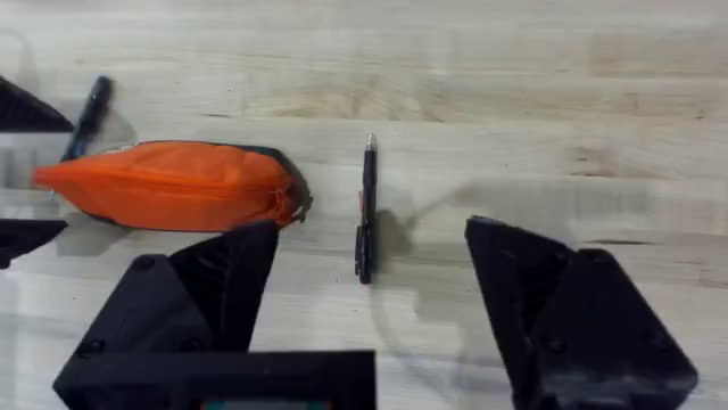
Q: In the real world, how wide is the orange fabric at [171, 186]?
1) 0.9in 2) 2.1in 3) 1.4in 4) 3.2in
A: 4) 3.2in
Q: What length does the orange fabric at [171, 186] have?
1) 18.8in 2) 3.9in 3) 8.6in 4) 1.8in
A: 3) 8.6in
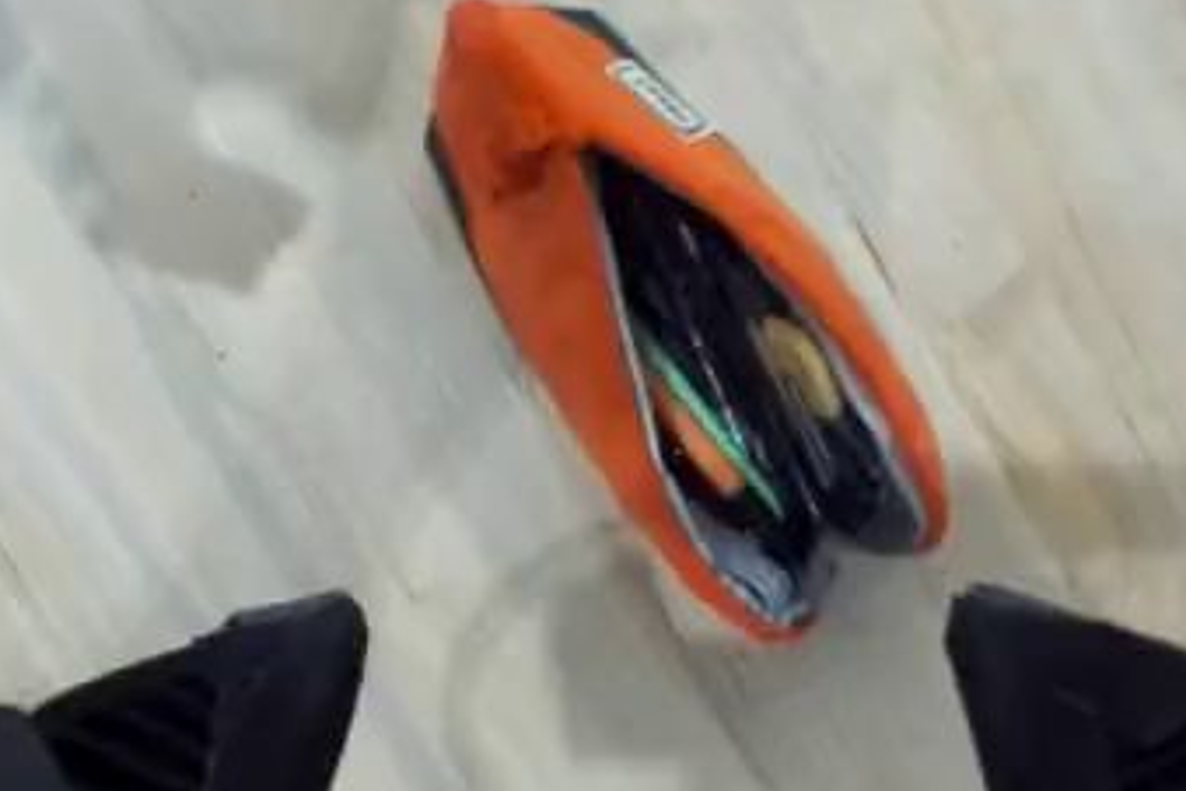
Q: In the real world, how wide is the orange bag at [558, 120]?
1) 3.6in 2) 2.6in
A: 1) 3.6in
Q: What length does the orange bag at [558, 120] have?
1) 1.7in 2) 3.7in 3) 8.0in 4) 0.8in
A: 3) 8.0in
